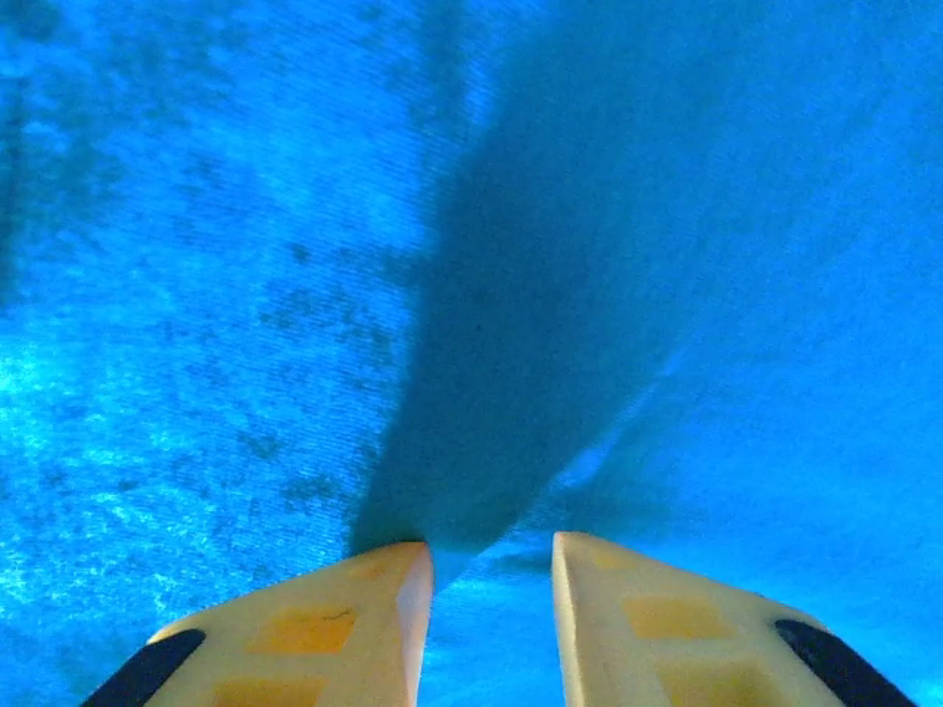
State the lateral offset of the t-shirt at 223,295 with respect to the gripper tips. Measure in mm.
33 millimetres to the left, approximately.
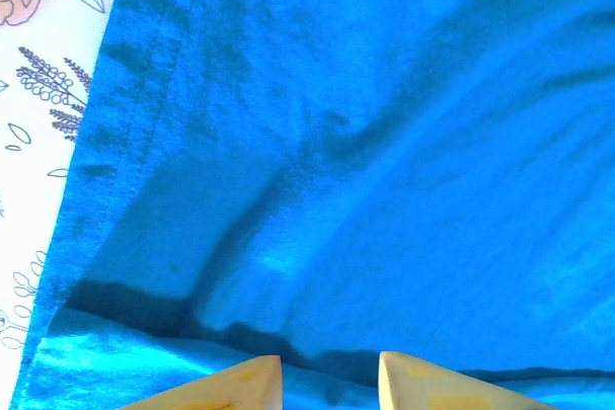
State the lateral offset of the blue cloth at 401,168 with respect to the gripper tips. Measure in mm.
31 millimetres to the right, approximately.
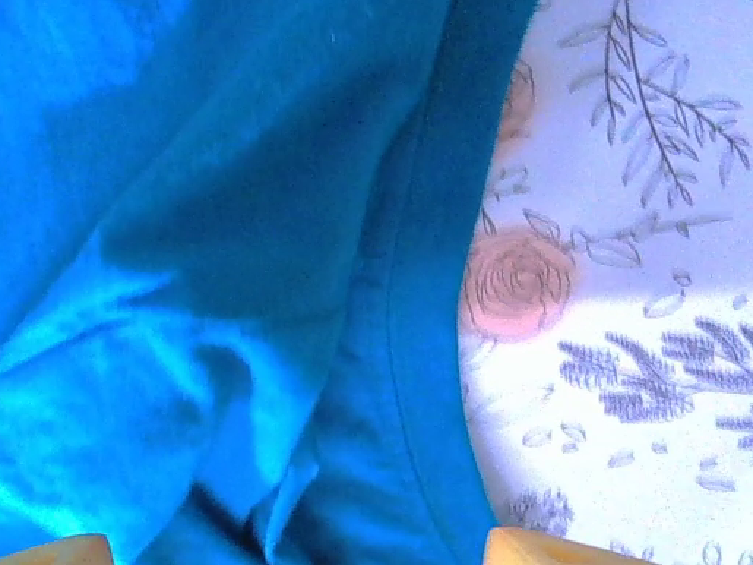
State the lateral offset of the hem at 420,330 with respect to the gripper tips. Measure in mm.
29 millimetres to the right, approximately.
